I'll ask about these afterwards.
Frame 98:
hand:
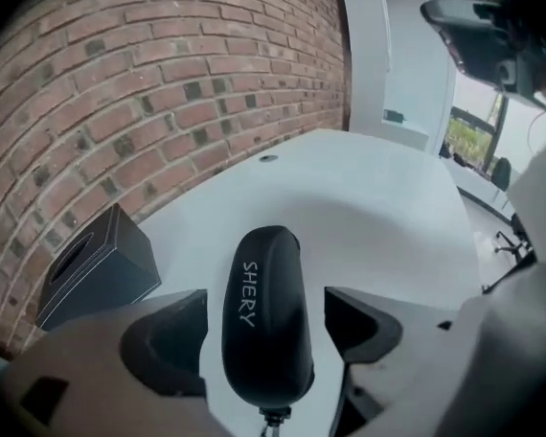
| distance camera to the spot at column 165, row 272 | 17.6 centimeters |
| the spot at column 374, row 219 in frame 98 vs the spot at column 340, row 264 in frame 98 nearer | the spot at column 340, row 264 in frame 98 |
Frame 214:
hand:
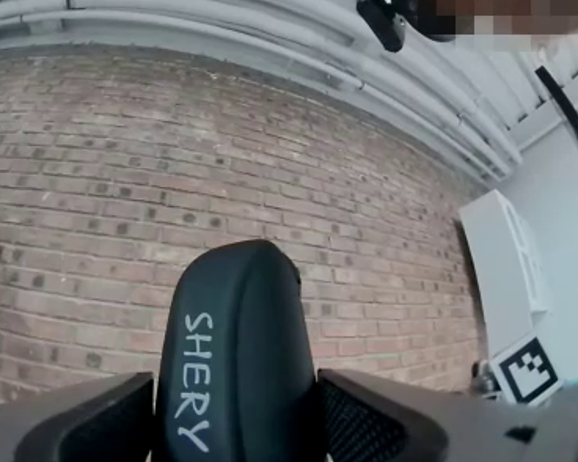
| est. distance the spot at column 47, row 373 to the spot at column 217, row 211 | 64.1 centimeters |
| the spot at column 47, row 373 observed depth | 30.8 centimeters |
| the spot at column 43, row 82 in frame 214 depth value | 58.4 centimeters |
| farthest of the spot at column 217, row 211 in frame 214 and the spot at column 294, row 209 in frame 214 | the spot at column 294, row 209 in frame 214 |
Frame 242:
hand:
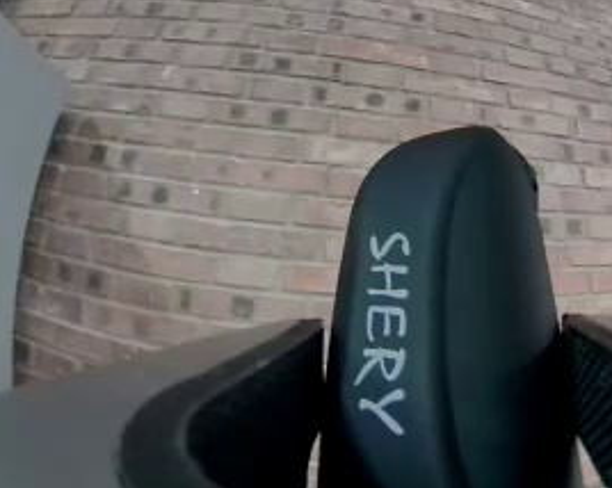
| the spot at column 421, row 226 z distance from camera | 9.7 centimeters |
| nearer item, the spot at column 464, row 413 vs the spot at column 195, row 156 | the spot at column 464, row 413 |
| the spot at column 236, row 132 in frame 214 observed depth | 87.3 centimeters |
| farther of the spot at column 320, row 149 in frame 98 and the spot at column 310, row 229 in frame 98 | the spot at column 320, row 149 in frame 98 |
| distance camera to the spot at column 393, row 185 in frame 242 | 10.5 centimeters |
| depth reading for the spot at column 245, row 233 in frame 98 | 21.8 centimeters |
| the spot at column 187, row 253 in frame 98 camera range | 19.9 centimeters |
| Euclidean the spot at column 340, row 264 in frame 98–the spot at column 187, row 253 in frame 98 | 21.7 centimeters |
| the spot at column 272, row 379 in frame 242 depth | 9.9 centimeters |
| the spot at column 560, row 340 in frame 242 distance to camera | 9.5 centimeters |
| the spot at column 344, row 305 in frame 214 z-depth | 76.5 centimeters |
